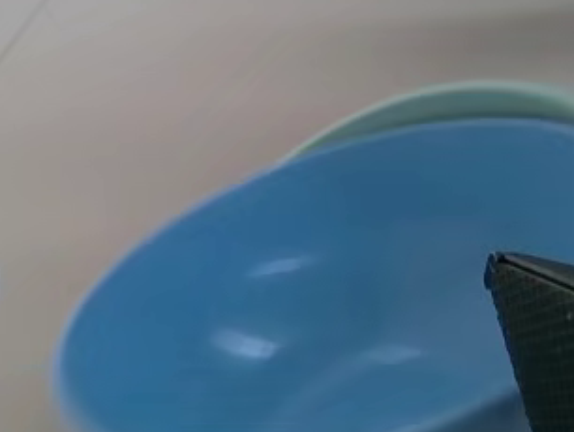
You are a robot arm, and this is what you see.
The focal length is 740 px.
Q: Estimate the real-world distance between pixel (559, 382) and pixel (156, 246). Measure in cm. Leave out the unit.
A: 14.7
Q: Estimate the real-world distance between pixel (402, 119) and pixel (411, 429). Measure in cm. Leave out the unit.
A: 18.2
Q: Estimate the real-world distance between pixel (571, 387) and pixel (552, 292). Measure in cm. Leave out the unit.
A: 1.1
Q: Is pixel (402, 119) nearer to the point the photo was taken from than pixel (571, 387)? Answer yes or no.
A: No
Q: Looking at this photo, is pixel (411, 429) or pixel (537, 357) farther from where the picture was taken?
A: pixel (411, 429)
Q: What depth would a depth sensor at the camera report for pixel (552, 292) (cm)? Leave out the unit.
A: 9.2
